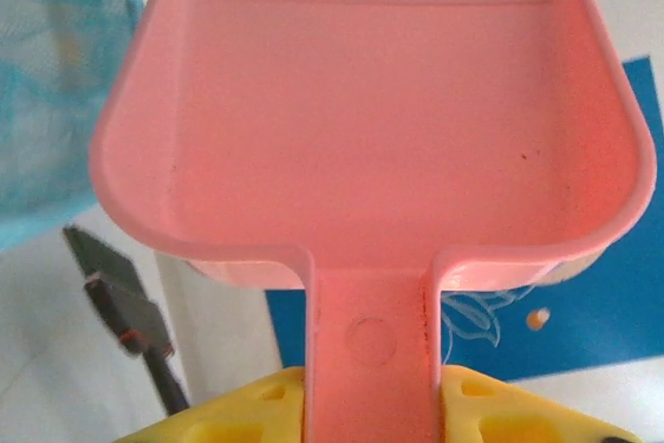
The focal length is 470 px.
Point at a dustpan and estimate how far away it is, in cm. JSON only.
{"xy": [377, 144], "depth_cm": 14.3}
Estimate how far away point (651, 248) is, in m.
0.645
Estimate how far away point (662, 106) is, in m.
0.631
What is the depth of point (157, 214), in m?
0.128
